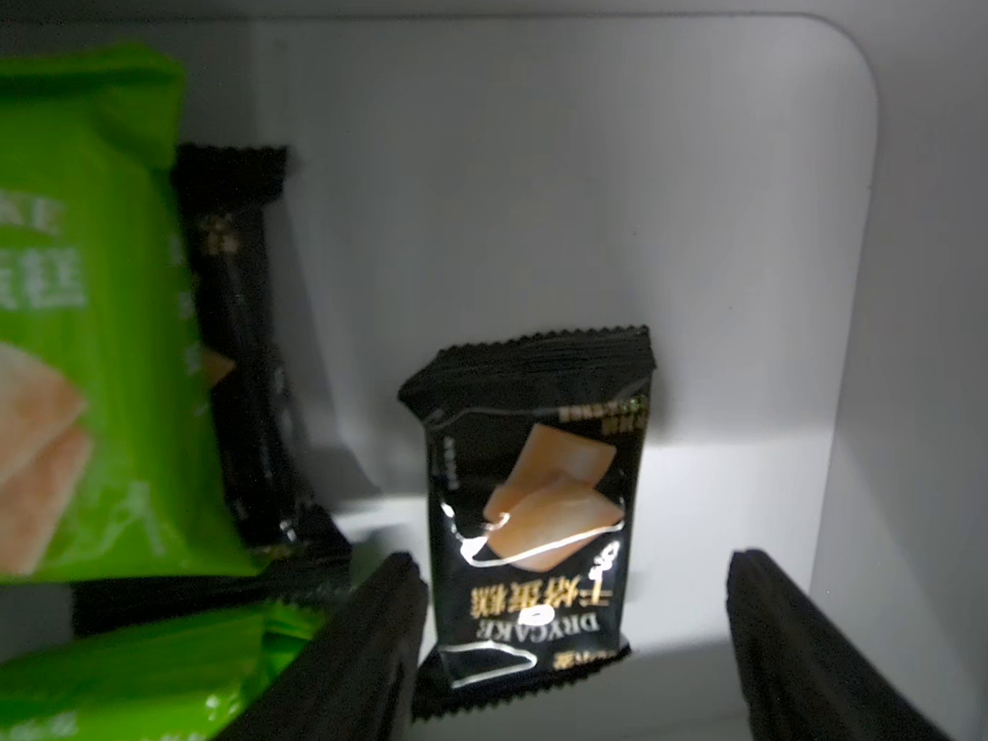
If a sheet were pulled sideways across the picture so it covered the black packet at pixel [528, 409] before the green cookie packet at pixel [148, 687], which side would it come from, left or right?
right

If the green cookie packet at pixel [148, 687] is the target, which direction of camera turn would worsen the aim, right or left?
right

